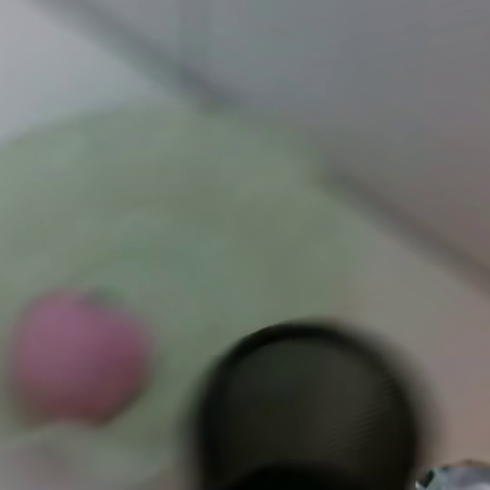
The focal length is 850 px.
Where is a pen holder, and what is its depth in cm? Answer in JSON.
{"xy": [305, 406], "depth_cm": 31.1}
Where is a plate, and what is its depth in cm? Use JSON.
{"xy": [150, 209], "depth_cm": 48.6}
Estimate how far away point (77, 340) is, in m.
0.373
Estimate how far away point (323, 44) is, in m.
0.490
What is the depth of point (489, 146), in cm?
43.3
